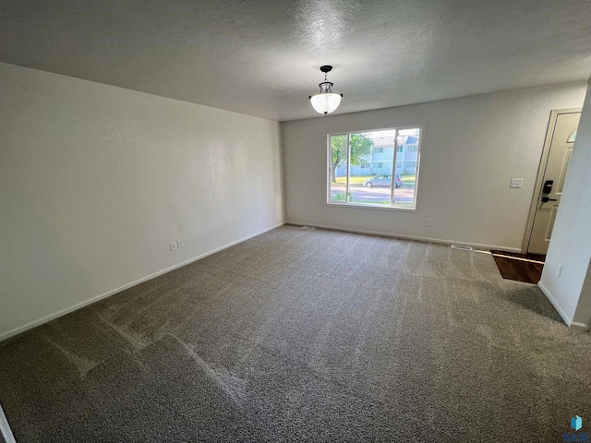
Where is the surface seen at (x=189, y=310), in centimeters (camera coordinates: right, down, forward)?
(-111, 94, 245)

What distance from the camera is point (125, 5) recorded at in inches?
52.4

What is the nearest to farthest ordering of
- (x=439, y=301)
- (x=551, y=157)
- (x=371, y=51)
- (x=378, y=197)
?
(x=371, y=51), (x=439, y=301), (x=551, y=157), (x=378, y=197)

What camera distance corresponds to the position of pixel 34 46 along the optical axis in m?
1.71

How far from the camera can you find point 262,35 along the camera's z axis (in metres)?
1.70

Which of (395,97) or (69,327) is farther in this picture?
(395,97)

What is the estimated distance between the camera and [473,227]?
3.88 metres

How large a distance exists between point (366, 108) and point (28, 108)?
433cm

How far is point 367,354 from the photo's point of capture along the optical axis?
71.6 inches

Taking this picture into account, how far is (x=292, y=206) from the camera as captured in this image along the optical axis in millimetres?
5746

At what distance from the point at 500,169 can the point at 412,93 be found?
1.81m

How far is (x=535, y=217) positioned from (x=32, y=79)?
6.22 meters

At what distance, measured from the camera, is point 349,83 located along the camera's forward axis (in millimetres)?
2818

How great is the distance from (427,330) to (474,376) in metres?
0.46

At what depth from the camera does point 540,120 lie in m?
3.21

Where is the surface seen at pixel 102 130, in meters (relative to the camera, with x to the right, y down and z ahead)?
(-2.13, -1.00, 2.56)

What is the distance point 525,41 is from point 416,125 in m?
2.16

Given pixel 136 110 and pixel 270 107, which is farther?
pixel 270 107

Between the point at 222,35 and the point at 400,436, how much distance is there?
278 cm

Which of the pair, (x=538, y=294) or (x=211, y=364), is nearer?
(x=211, y=364)

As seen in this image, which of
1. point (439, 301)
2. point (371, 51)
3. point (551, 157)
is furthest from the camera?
point (551, 157)

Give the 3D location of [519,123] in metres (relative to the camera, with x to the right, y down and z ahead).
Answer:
(3.19, -1.40, 3.31)

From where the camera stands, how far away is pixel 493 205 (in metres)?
3.67
